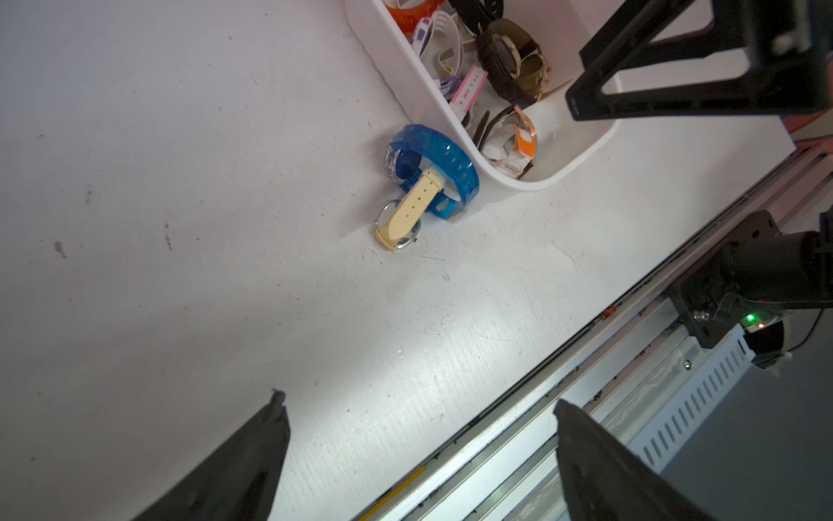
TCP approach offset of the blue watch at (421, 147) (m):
0.146
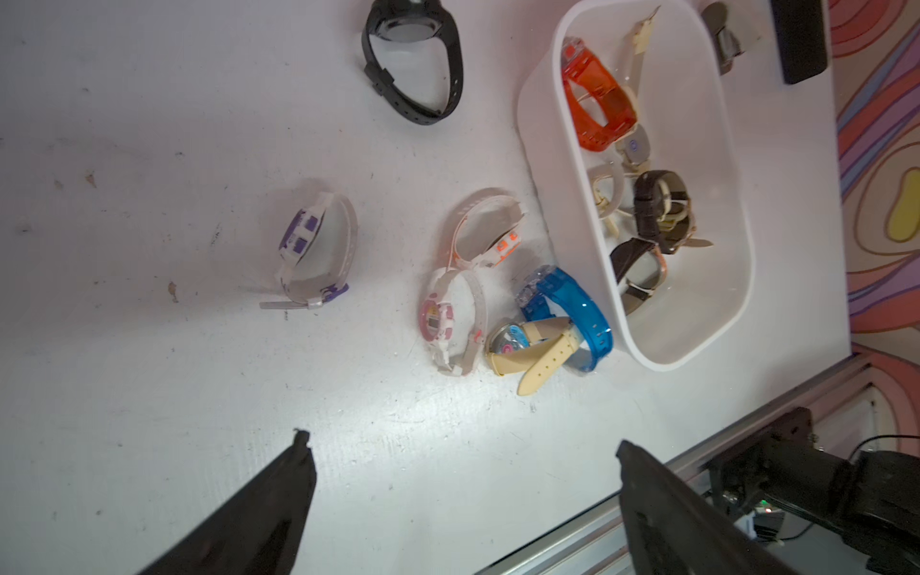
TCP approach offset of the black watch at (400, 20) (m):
0.180
